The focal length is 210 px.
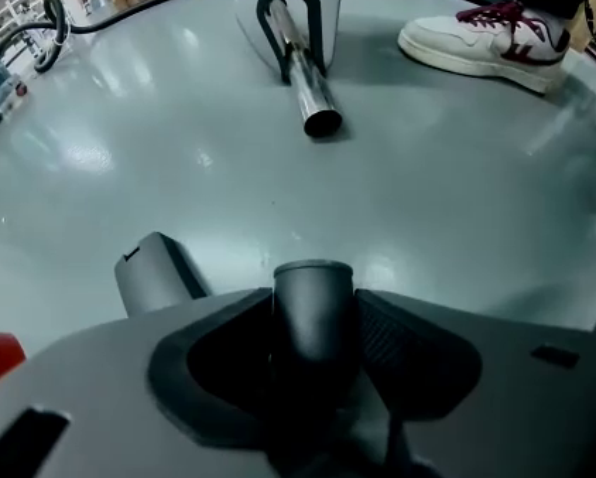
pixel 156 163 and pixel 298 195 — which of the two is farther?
pixel 156 163

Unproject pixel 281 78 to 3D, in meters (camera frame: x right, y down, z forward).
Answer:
(-0.021, -0.175, 0.192)

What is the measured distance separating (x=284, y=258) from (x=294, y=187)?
0.053 metres

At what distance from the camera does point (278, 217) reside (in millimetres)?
151

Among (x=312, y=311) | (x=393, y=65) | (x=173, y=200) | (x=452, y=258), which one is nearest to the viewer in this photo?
(x=312, y=311)

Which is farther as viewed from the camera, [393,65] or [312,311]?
[393,65]

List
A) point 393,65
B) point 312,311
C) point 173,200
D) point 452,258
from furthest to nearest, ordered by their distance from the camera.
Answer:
point 393,65 → point 173,200 → point 452,258 → point 312,311

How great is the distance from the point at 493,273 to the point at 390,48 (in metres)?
0.313

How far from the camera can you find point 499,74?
0.567 feet

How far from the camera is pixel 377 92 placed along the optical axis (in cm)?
18.1

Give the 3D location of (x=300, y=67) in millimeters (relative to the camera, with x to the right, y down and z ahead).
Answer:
(-1, -167, 165)

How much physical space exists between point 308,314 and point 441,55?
32.8 cm

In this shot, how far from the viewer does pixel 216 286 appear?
14.1 cm

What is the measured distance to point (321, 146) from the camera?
165 millimetres

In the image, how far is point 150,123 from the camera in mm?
197

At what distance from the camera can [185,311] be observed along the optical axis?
0.077 meters

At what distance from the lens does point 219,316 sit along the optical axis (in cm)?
7.8

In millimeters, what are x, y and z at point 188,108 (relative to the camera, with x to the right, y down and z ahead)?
(-127, -140, 197)

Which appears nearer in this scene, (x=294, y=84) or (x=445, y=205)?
(x=445, y=205)

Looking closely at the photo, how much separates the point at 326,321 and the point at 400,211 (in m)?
0.094

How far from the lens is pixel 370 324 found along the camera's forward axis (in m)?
0.090

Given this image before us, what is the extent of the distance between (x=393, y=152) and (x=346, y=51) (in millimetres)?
187

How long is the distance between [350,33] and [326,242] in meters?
0.338
